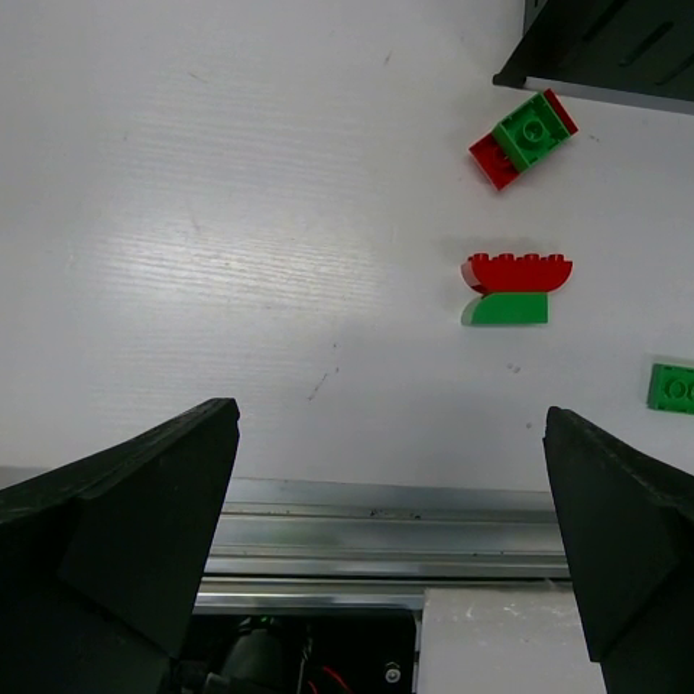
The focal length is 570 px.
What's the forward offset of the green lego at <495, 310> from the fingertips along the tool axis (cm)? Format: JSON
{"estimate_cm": 15.6}
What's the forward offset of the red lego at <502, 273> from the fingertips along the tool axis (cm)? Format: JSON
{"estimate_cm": 17.1}
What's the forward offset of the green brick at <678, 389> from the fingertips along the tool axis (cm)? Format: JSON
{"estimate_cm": 14.4}
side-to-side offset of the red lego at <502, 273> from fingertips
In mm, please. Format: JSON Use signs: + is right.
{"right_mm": 60}
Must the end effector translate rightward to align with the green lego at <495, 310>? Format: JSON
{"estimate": true}
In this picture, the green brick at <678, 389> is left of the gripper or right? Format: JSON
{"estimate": "right"}
